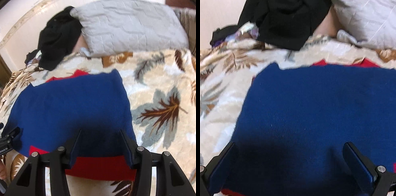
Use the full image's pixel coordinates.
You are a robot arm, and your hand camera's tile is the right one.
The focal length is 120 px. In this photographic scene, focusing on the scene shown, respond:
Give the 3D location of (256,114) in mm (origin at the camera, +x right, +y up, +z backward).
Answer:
(-57, -23, -163)

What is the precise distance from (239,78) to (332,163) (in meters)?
0.268

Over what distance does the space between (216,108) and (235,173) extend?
14.4cm

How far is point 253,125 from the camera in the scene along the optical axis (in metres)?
0.152

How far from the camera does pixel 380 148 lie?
0.116m

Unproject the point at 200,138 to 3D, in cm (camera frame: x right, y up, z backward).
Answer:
(-17.8, -7.2, -16.5)

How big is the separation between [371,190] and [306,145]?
3.58 inches

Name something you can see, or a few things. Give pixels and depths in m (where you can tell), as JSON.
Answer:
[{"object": "leaf-patterned blanket", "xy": [205, 97], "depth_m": 0.252}, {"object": "grey quilted pillow", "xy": [380, 15]}]

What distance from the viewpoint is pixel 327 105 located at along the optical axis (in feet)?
0.552

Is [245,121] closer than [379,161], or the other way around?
[379,161]

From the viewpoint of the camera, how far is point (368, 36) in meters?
0.306

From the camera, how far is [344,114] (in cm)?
15.5

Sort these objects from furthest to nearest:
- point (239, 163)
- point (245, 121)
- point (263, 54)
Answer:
point (263, 54)
point (245, 121)
point (239, 163)

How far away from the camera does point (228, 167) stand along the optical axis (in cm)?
7.7

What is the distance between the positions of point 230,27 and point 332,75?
2.477 ft

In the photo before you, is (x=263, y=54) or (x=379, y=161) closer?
(x=379, y=161)

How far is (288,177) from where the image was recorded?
0.108m

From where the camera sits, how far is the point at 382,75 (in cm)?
21.7
